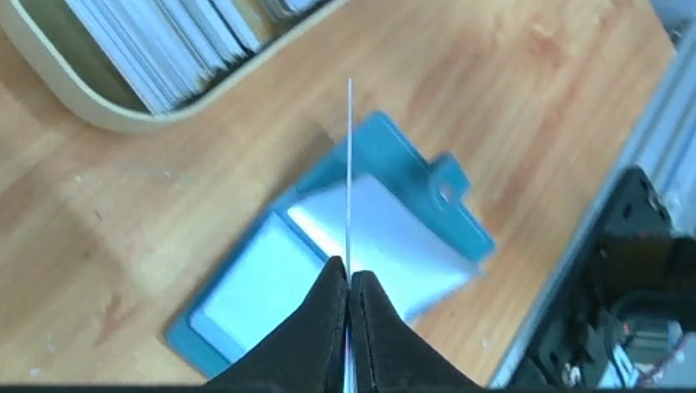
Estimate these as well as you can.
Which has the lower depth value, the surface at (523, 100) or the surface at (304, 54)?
surface at (304, 54)
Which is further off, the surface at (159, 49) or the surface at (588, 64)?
surface at (588, 64)
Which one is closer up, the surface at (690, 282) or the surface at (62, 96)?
surface at (62, 96)
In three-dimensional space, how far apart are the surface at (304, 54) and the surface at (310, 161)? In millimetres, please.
60
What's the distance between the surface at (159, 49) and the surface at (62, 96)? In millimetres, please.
46
